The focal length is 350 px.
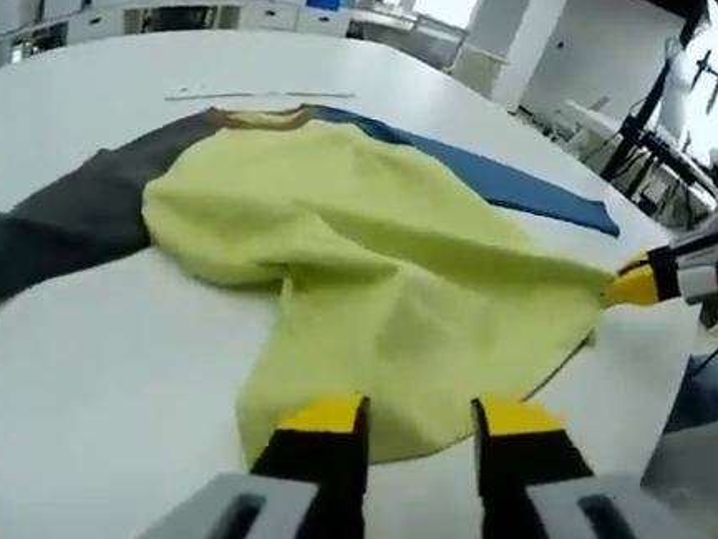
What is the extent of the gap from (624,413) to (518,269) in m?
0.140

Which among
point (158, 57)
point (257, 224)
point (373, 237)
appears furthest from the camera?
point (158, 57)

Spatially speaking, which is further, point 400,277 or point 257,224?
point 257,224

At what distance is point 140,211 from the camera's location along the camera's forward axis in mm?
220

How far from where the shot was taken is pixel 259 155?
0.304 meters

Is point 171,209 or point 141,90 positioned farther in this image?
point 141,90

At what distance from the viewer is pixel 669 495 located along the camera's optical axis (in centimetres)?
12.8

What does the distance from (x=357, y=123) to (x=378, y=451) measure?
364 millimetres

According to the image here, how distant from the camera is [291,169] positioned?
0.979 feet

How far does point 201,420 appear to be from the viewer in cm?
14.1

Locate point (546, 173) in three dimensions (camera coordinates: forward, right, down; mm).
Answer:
(478, 292, -152)

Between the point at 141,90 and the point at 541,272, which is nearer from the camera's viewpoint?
the point at 541,272

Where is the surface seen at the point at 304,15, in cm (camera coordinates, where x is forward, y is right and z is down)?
(190.6, -45.1, -170.0)

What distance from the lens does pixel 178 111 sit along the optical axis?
352mm

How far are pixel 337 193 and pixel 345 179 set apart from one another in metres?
0.025

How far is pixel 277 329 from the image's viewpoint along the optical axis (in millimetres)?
185

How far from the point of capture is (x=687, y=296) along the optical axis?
16.7 cm

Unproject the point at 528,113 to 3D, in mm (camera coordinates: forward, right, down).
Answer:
(4462, 2502, -2378)

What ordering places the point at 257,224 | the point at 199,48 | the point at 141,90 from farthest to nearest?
the point at 199,48, the point at 141,90, the point at 257,224

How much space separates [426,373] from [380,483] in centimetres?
6.8

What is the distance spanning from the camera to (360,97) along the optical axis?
516mm

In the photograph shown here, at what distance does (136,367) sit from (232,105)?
0.358 metres

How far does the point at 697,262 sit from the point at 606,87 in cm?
521.4
